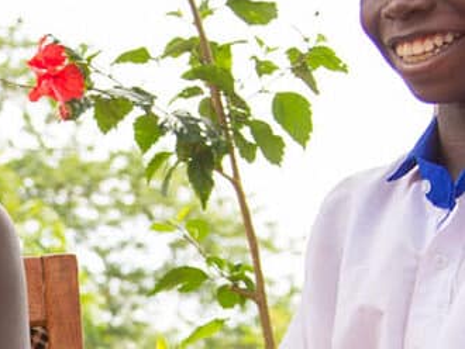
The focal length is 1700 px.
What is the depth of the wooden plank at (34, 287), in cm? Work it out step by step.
Endpoints: (32, 256), (38, 324)
Real size ≈ 6.4 cm
Apparent size = √((38 - 32)² + (324 - 256)²) = 68 px
Depth = focal length × real size / apparent size = 1700 × 6.4 / 68 = 160.0 cm
